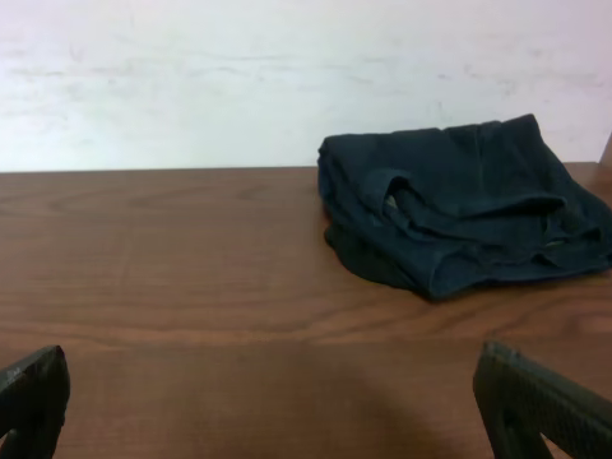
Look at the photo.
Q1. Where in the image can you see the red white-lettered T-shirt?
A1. red white-lettered T-shirt not found

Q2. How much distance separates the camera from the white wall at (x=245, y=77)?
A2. 21.4 inches

